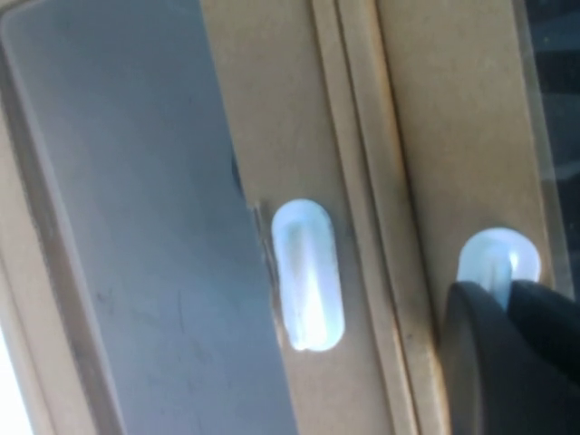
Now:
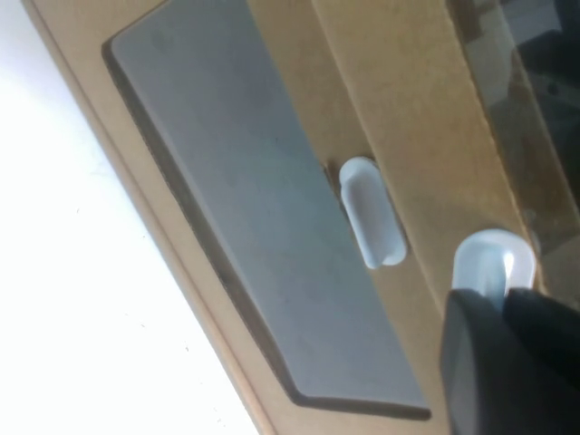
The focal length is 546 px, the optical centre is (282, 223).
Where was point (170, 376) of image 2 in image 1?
out of view
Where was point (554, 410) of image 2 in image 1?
on the gripper
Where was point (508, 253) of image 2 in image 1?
moved
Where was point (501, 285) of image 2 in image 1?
moved
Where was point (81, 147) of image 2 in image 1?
out of view
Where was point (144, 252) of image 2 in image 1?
out of view
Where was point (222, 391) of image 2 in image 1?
out of view
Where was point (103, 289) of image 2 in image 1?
out of view
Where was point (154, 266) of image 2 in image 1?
out of view
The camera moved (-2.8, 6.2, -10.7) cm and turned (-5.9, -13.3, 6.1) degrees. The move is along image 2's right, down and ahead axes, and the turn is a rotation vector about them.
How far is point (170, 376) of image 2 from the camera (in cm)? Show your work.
Match in image 1: out of view, so can't triangulate
Depth: about 26.3 cm
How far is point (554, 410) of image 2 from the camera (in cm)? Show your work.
Match in image 1: it moves with the camera, so can't triangulate
Depth: about 7.0 cm
